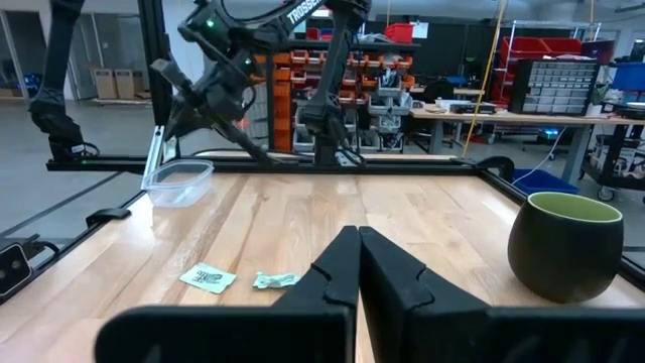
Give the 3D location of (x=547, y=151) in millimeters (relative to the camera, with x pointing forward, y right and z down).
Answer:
(3532, 2472, -335)

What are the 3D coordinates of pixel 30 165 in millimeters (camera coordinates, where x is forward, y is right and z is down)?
(3247, -2911, -167)

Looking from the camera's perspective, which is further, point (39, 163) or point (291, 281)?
point (39, 163)

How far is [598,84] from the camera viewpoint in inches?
98.61

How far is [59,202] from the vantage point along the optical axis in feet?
8.119

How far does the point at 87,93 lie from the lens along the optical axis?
483.9cm

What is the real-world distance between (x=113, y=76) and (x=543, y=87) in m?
5.352

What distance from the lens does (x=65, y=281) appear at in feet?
1.213

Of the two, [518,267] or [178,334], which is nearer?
[178,334]

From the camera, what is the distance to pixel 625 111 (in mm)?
2201

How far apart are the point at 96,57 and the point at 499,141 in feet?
18.276

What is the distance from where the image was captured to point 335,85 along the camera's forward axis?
2.324 feet

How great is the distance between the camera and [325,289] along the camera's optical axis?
2.51 inches

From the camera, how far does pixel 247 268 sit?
408 millimetres

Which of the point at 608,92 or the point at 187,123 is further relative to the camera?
the point at 608,92

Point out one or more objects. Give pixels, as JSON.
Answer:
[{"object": "bin", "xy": [178, 182]}]

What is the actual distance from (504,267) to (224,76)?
19.94 inches

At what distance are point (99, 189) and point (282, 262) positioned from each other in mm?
2996
